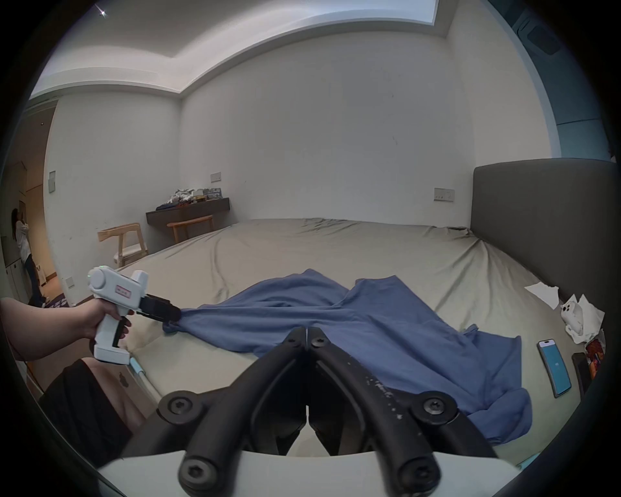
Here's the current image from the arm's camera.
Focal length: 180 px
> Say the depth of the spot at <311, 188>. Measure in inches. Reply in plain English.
From the viewpoint of this photo, the spot at <311, 188> is 58.0 in away.
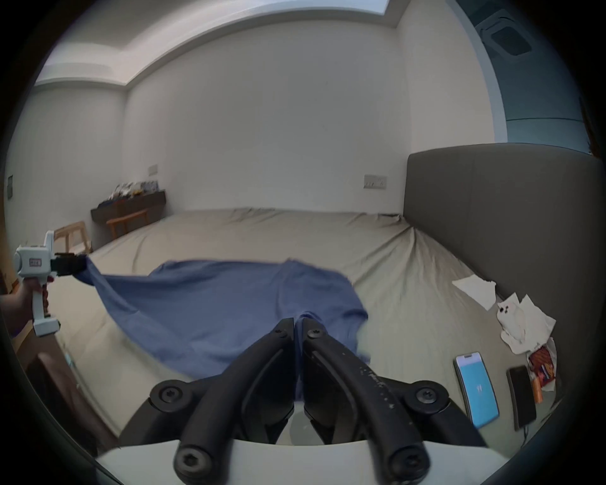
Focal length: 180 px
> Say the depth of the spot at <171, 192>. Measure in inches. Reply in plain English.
From the viewpoint of this photo, the spot at <171, 192> is 57.8 in away.
